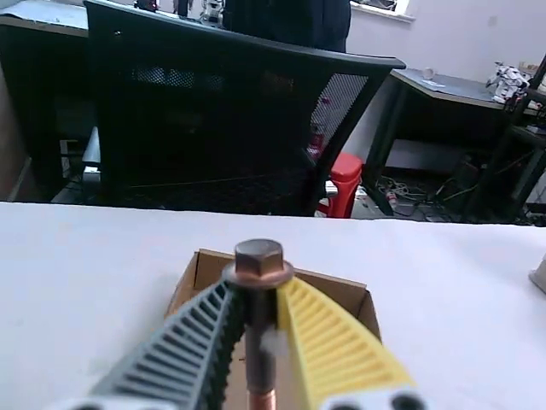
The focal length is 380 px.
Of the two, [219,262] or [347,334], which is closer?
[347,334]

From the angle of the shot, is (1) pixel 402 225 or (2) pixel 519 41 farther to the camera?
(2) pixel 519 41

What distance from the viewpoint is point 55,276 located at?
12.61 inches

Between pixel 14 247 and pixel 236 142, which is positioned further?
pixel 236 142

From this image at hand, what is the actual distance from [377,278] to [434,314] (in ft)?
0.255

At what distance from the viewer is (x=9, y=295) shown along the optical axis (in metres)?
0.290

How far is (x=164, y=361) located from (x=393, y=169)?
87.95 inches

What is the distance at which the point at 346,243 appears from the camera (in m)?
0.546

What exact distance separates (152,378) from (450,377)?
0.387 metres

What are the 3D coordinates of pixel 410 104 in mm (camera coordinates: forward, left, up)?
(1967, -701, 508)

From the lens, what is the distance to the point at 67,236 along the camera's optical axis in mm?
366

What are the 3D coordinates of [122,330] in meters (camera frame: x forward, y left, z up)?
(0.299, 0.116, -0.098)

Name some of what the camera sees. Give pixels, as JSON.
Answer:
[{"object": "black mesh office chair", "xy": [230, 111]}]

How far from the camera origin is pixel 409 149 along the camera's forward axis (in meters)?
2.142

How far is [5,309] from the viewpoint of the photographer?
0.916 feet

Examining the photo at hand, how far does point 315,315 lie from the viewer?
106mm

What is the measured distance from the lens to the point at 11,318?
0.275m

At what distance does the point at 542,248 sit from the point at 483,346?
32.0 cm
